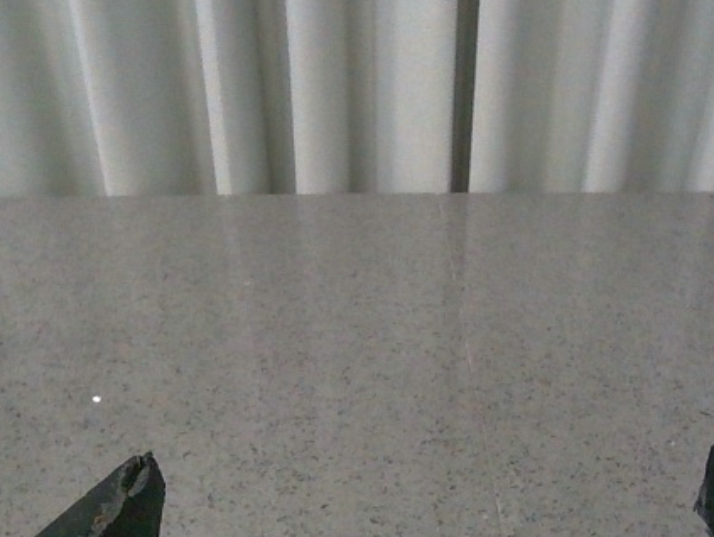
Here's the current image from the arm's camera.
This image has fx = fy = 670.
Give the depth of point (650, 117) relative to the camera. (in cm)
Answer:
68.1 centimetres
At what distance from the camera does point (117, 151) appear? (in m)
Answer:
0.697 metres
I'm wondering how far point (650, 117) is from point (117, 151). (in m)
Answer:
0.540 metres
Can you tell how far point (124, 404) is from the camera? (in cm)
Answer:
37.9 centimetres
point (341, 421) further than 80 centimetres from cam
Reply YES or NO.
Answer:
NO
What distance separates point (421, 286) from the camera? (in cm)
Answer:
50.9 centimetres
